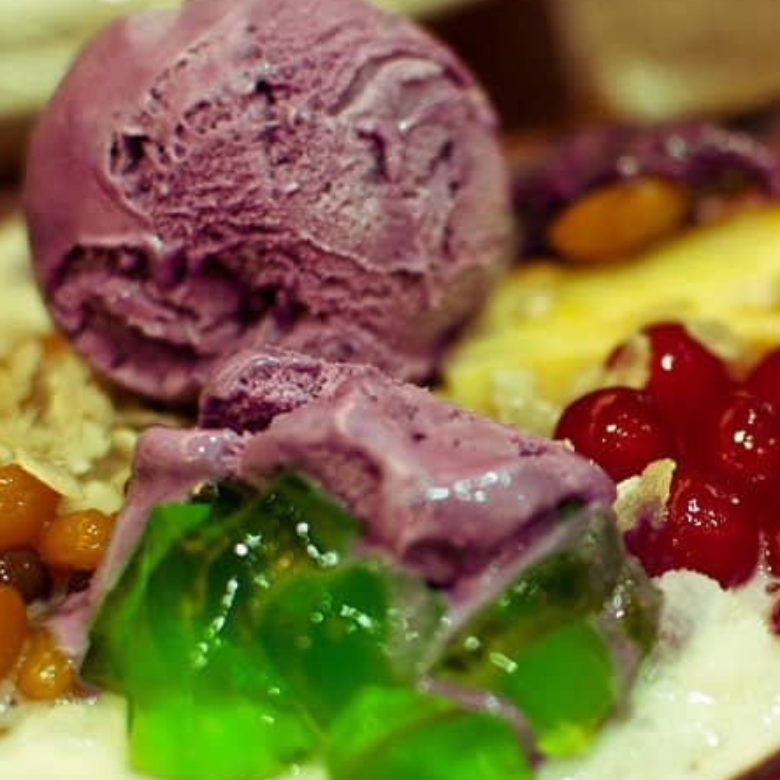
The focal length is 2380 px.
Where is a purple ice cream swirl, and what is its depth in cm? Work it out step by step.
Pixel: (366, 468)
Edge pixels: (134, 457), (608, 489)
Size in the image = sqrt((608 - 134)^2 + (489 - 457)^2) = 475 px
True size: about 4.5 cm
Distance from the camera = focal length * true size / size in the image = 2380 * 4.5 / 475 = 22.5 cm
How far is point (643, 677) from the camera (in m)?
0.226
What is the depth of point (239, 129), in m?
0.265
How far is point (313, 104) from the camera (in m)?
0.268
